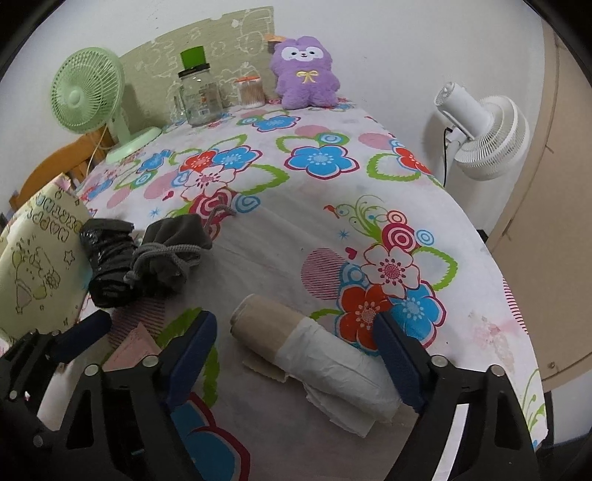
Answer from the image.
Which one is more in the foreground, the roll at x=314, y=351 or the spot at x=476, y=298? the roll at x=314, y=351
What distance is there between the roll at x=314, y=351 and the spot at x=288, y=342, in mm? about 13mm
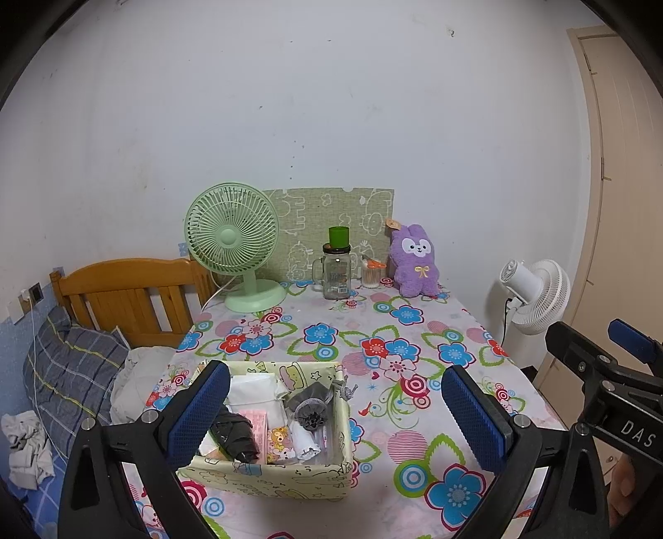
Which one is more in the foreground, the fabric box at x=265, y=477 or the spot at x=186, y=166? the fabric box at x=265, y=477
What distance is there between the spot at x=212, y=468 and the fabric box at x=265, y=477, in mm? about 52mm
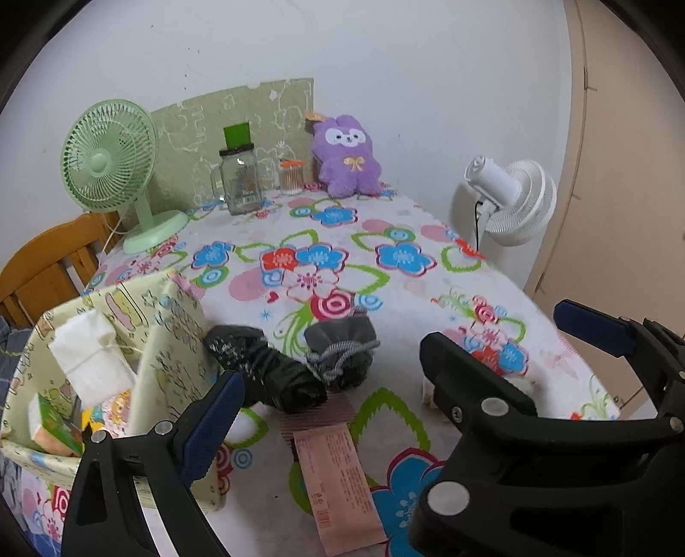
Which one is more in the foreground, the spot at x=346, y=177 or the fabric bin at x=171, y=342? the fabric bin at x=171, y=342
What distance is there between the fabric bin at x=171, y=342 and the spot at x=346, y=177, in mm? about 473mm
